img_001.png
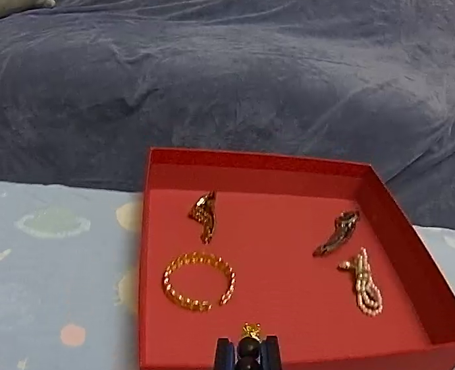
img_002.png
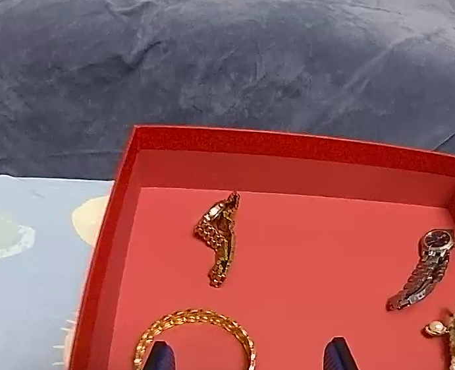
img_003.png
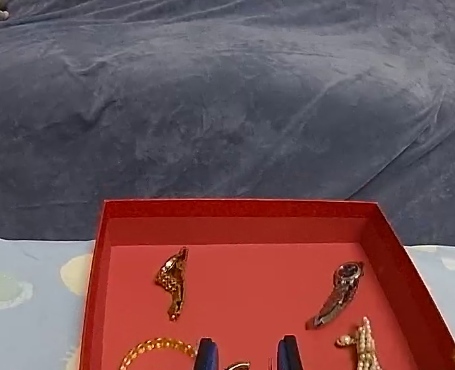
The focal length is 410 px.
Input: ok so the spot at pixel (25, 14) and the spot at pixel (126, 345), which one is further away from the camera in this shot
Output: spot at pixel (25, 14)
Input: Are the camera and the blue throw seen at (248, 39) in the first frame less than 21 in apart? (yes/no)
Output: no
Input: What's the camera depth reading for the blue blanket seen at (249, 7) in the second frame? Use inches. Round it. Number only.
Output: 26
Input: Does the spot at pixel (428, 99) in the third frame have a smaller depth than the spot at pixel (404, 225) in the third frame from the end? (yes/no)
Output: no
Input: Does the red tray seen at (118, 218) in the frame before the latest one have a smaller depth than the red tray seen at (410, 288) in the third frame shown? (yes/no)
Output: yes
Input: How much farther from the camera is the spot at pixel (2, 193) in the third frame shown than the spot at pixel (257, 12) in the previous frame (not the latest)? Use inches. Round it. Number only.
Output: 5
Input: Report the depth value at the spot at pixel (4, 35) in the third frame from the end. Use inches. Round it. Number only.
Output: 33
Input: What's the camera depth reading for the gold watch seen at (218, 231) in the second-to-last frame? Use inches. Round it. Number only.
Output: 9
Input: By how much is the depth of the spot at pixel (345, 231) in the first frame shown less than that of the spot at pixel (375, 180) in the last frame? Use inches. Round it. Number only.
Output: 17
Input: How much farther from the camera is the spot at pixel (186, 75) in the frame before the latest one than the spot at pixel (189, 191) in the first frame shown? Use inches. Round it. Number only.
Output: 10
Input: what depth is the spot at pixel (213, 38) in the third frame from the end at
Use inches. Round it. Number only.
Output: 36
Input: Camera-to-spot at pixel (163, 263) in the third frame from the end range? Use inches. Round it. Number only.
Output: 13
